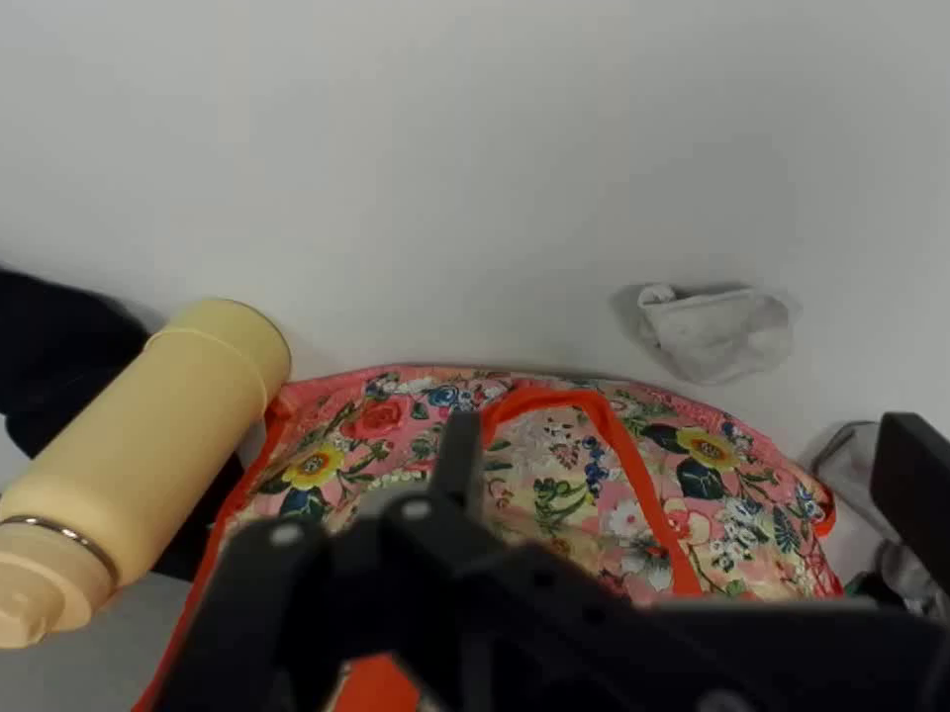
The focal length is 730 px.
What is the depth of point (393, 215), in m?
0.478
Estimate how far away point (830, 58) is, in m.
0.381
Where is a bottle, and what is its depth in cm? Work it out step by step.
Location: (153, 441)
Edge pixels: (66, 427), (176, 533)
Apparent span = sqrt((176 - 66)^2 + (533 - 427)^2) = 153 px
Actual span: about 9.0 cm
Distance from the camera = focal length * actual span / apparent span = 730 * 9.0 / 153 = 42.9 cm
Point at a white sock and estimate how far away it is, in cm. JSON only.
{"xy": [716, 332], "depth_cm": 47.0}
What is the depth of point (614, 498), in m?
0.418
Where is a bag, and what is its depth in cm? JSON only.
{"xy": [722, 515], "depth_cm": 42.8}
